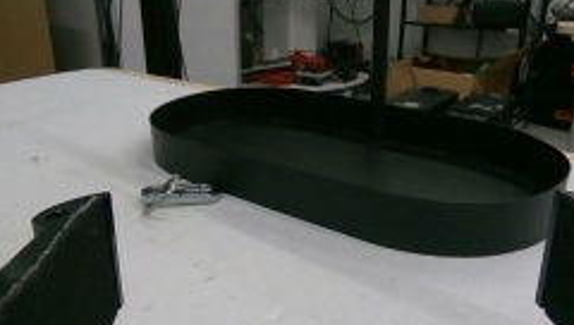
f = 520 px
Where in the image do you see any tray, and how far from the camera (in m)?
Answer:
(367, 170), 0.361 m
